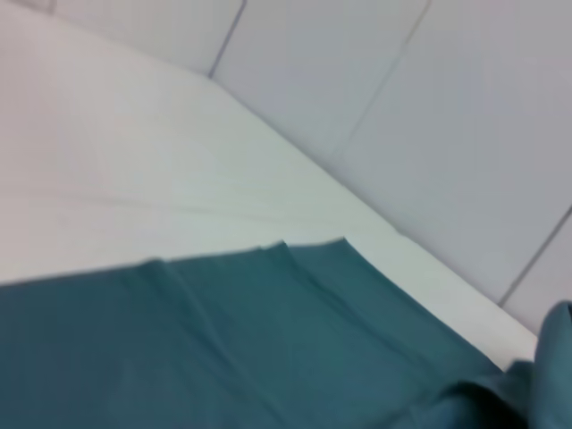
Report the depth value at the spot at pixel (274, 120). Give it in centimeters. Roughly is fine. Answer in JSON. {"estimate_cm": 115}
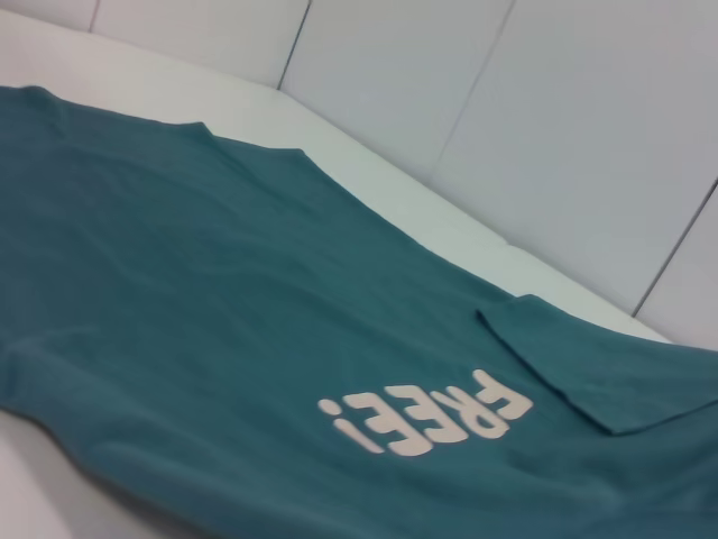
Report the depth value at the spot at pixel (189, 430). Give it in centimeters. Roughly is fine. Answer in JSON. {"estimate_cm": 31}
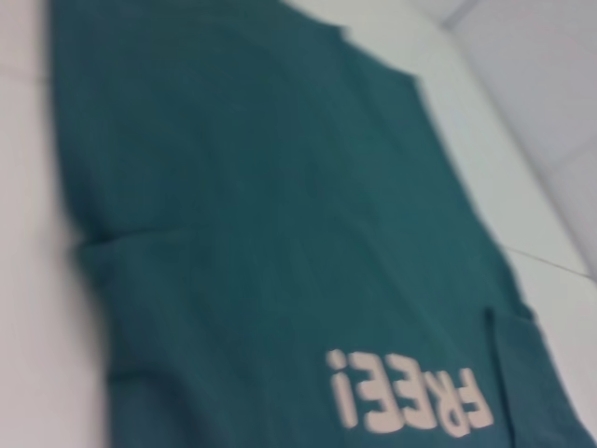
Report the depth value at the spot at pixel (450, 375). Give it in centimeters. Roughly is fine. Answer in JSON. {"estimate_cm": 46}
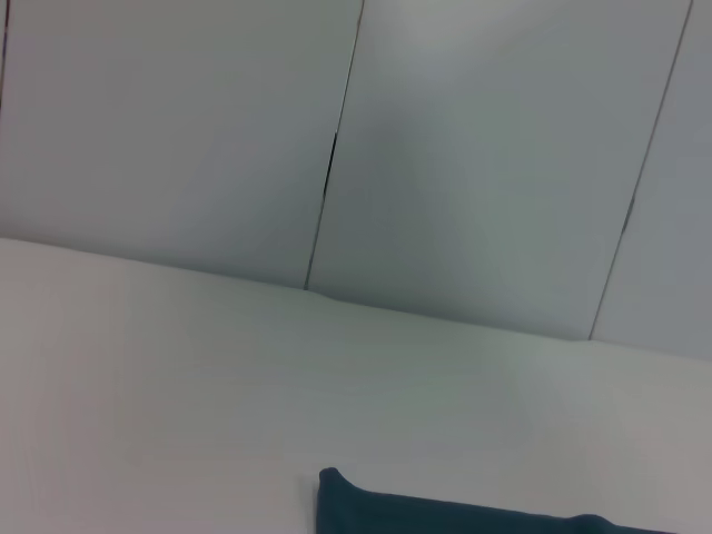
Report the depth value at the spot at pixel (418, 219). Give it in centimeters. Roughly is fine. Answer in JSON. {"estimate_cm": 87}
